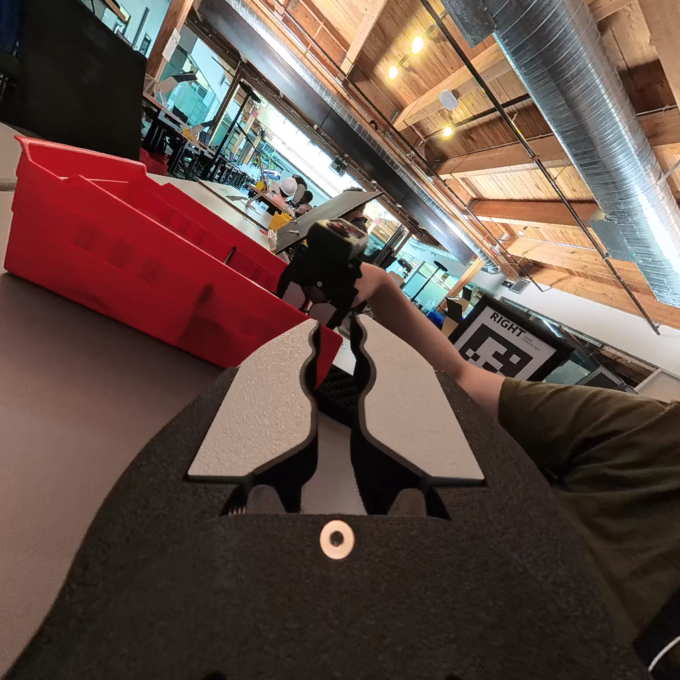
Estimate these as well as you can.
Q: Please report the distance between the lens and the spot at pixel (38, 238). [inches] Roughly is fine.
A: 9 in.
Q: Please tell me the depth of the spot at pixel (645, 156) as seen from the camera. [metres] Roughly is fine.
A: Close to 2.19 m.
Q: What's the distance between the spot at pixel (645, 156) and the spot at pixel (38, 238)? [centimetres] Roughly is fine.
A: It comes to 351 cm.
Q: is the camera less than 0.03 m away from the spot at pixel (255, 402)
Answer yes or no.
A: No
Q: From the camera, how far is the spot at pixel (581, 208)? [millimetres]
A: The spot at pixel (581, 208) sits about 4064 mm away.
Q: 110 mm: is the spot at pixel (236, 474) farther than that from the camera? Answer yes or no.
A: No
